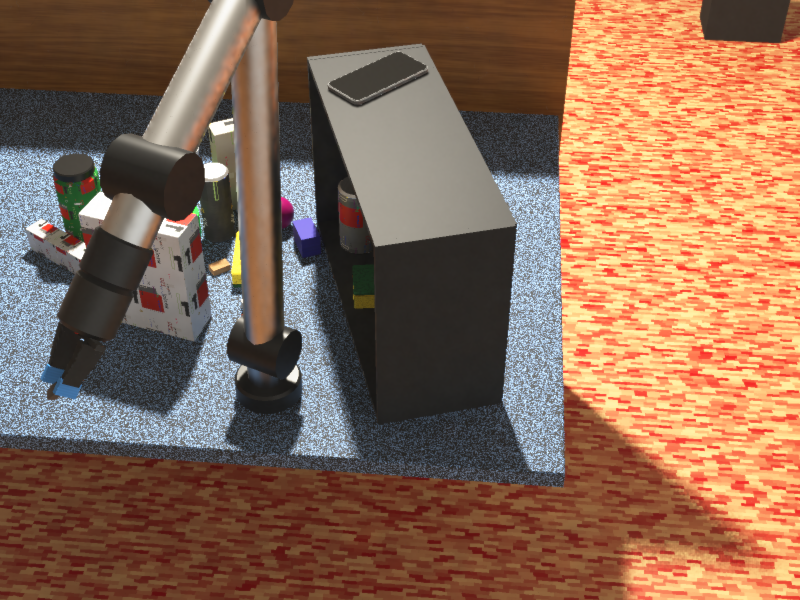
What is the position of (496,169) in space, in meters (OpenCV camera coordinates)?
(0.179, -0.242, 2.176)

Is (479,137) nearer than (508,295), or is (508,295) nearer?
(508,295)

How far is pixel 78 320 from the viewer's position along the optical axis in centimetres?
121.4

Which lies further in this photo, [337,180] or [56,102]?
[56,102]

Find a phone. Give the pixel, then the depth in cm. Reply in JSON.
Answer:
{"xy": [377, 78], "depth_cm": 177.2}

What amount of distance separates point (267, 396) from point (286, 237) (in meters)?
0.417

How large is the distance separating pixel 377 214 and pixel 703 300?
1.625m

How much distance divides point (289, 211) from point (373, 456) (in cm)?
54.2

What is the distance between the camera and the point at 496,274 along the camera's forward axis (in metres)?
1.555

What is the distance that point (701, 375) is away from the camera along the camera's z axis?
2.741m

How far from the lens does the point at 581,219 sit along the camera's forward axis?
3197mm

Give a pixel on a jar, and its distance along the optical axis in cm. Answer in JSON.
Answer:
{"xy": [75, 188], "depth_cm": 191.2}

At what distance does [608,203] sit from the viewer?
325.3 centimetres

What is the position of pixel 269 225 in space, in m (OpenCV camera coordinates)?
(-0.170, -0.097, 1.528)

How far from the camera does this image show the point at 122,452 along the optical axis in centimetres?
167.6

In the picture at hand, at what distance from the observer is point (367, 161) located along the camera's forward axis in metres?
1.619

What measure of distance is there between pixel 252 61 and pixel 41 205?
851 mm

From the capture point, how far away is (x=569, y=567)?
2332 mm

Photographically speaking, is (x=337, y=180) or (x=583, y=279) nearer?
(x=337, y=180)
